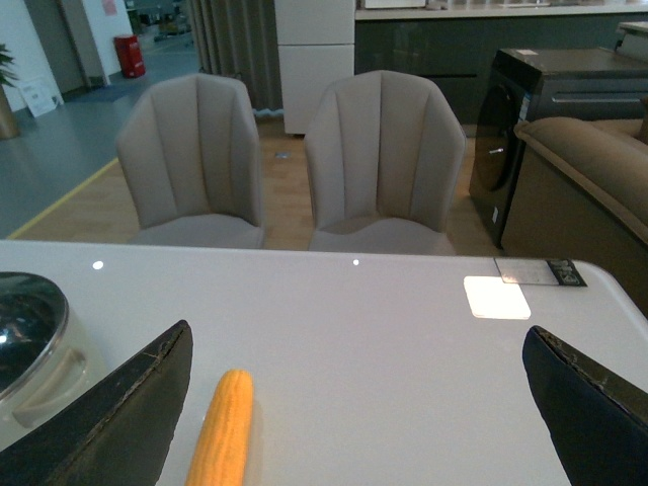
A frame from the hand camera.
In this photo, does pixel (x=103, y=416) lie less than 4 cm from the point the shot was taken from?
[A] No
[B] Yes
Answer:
[A]
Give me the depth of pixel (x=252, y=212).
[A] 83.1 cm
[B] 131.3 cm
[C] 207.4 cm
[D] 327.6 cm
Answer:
[B]
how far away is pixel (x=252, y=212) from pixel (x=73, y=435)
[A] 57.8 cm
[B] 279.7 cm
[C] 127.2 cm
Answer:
[C]
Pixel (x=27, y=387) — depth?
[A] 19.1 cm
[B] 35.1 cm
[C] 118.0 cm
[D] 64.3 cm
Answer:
[B]
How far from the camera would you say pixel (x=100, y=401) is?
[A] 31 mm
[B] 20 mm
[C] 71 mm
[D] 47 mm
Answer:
[C]
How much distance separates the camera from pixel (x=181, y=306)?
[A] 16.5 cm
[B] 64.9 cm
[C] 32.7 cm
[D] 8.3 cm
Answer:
[B]
